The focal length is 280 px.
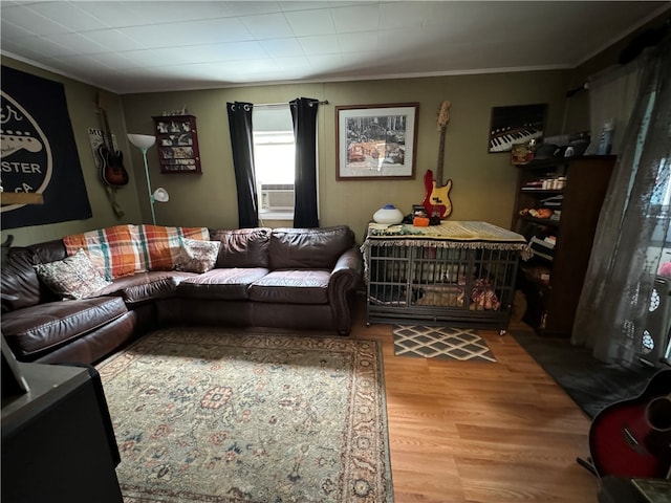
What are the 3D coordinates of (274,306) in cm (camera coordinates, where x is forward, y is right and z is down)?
(241, -54, 48)

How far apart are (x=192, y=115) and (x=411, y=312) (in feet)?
10.3

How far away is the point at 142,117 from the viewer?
319 centimetres

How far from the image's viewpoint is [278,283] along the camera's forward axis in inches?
94.1

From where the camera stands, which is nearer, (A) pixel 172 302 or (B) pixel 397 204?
(A) pixel 172 302

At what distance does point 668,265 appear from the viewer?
171 centimetres

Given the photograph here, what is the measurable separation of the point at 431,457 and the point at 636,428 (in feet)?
2.73

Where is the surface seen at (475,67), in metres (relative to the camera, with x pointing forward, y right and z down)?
(2.64, 1.34, -1.76)

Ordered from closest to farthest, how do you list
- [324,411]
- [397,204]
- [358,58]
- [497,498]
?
[497,498], [324,411], [358,58], [397,204]

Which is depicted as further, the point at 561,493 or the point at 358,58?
the point at 358,58

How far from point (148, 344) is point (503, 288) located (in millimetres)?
3047

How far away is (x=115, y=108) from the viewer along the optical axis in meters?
3.16

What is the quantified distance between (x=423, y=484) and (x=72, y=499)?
1.24 metres

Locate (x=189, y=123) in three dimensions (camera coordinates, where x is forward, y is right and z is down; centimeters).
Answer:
(309, -164, -144)

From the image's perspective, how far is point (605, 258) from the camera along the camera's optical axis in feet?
6.50

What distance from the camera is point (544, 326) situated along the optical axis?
2338 mm

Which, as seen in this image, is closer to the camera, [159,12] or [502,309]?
[159,12]

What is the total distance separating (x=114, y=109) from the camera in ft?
10.3

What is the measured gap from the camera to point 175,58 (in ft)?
7.81

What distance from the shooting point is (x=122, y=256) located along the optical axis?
269 cm

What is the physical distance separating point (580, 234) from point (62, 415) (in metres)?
2.98

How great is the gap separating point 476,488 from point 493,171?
2695mm

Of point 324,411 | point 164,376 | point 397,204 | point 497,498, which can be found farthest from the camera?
point 397,204
